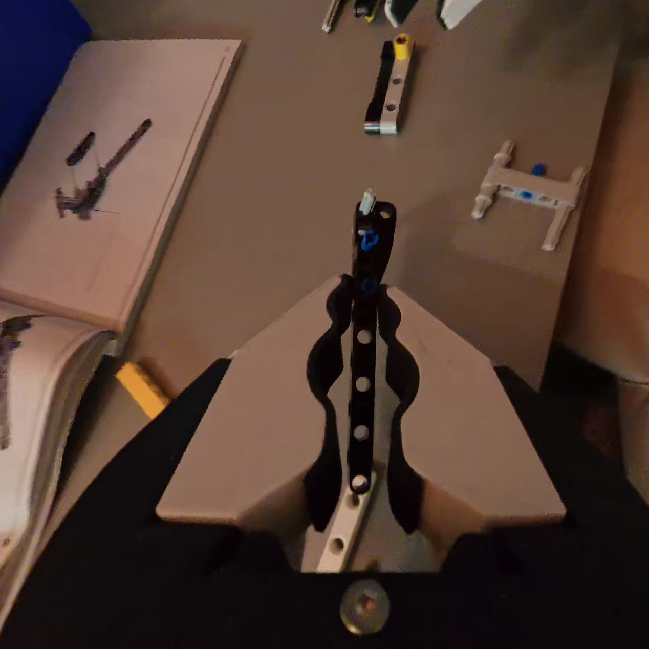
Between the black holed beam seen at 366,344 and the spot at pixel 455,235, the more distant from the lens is the spot at pixel 455,235.
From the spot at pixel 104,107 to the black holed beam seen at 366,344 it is 0.247 m.
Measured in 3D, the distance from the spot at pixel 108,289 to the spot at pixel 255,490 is 0.191 m.
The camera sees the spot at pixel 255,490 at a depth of 0.069 m.
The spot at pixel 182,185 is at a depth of 0.233 m.
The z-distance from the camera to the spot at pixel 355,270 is 0.142 m.
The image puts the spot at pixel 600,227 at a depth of 0.179 m.
